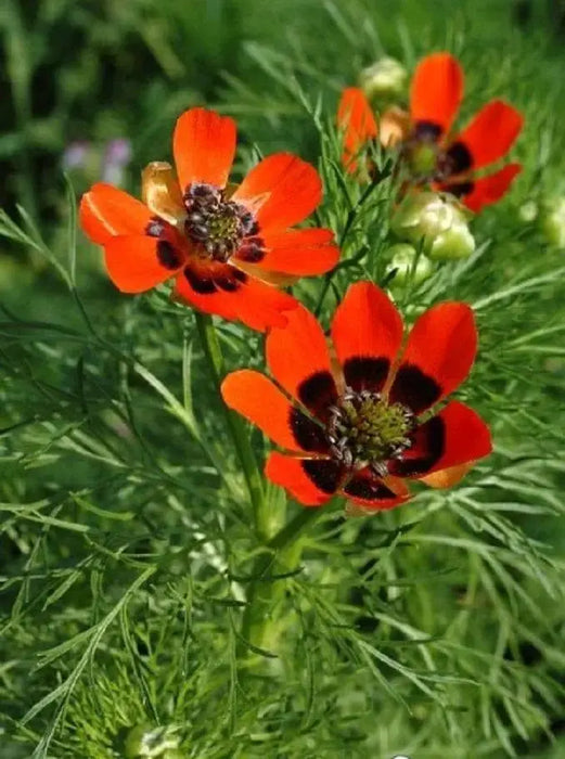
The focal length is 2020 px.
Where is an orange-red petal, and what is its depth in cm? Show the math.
Pixel: (235, 297)
Edge pixels: (177, 281), (290, 311)
Span in the image = √((290 - 177)² + (311 - 281)²) = 117 px
Actual span ≈ 1.2 cm
Depth = focal length × actual span / span in the image = 2020 × 1.2 / 117 = 20.7 cm
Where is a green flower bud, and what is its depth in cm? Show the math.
Pixel: (434, 226)
Edge pixels: (399, 207), (474, 247)
Span in the image = √((474 - 399)² + (247 - 207)²) = 85 px
Actual span ≈ 1.0 cm
Depth = focal length × actual span / span in the image = 2020 × 1.0 / 85 = 23.8 cm
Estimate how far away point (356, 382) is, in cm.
22.9
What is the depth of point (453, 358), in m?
0.223
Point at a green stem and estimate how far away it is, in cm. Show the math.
Pixel: (234, 427)
Edge pixels: (197, 312), (267, 538)
Span in the image = √((267 - 197)² + (538 - 312)²) = 237 px
Actual span ≈ 2.7 cm
Depth = focal length × actual span / span in the image = 2020 × 2.7 / 237 = 23.0 cm
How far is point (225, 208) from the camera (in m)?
0.229
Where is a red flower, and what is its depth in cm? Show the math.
Pixel: (364, 401)
Edge pixels: (232, 408), (464, 377)
Span in the image = √((464 - 232)² + (408 - 377)²) = 234 px
Actual span ≈ 2.6 cm
Depth = focal length × actual span / span in the image = 2020 × 2.6 / 234 = 22.4 cm
